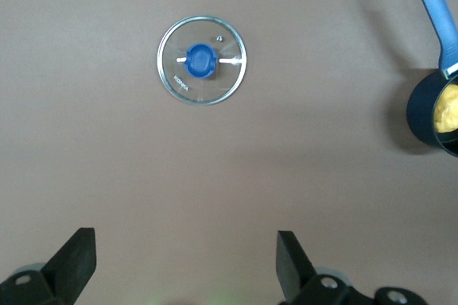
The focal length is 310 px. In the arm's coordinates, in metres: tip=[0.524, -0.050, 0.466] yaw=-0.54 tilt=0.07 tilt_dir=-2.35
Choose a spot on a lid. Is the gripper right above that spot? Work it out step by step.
Lid: pixel (203, 60)
Going straight down, the gripper lands at: (205, 126)
Offset right in the picture: about 0.002 m
Offset up in the picture: about 0.126 m
Picture right, in the arm's axes = (cos(yaw), sin(yaw)) = (cos(-0.54), sin(-0.54)) = (0.858, -0.514)
Picture up, in the arm's axes = (-sin(yaw), cos(yaw)) = (0.514, 0.858)
Move = offset right * picture right + offset up * picture up = 0.002 * (0.858, -0.514) + 0.126 * (0.514, 0.858) = (0.066, 0.107) m
New position = tip + move = (0.524, -0.050) + (0.066, 0.107) = (0.590, 0.057) m
Distance to move = sqrt(0.066^2 + 0.107^2) = 0.126 m
Lined up (within 0.02 m)? 0.126 >= 0.02, so no
